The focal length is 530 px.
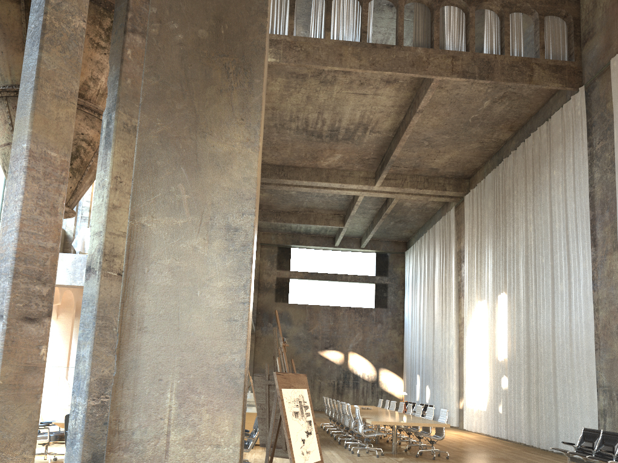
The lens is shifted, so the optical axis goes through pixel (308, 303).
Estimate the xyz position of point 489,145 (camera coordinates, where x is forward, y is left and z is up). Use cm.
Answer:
(1726, -586, 513)

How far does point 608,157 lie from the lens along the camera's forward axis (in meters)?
11.7

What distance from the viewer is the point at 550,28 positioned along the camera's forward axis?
13.4 metres

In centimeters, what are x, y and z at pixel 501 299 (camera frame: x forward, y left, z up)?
(1626, -591, 12)

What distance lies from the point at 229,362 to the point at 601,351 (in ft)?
32.7

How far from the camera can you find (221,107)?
189 inches

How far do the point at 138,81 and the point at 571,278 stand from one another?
35.0ft

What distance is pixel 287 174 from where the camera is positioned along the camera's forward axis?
19.6m

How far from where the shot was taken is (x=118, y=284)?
574 centimetres

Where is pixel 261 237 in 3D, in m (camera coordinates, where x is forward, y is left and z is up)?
(28.55, 2.55, 3.52)

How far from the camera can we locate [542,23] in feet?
42.7

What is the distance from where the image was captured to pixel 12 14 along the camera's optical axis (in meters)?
6.34

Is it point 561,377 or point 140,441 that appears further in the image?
point 561,377

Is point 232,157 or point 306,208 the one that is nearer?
point 232,157

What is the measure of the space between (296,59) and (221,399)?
1026cm

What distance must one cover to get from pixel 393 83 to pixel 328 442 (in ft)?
31.1

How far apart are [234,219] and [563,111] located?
39.1 feet

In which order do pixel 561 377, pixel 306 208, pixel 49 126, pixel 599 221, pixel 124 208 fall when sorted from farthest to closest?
pixel 306 208, pixel 561 377, pixel 599 221, pixel 124 208, pixel 49 126

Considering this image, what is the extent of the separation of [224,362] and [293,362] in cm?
74

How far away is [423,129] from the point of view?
16.4 m

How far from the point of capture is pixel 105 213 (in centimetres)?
569

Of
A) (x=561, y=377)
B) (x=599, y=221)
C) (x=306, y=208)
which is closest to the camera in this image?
(x=599, y=221)

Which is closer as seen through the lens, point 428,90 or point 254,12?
point 254,12
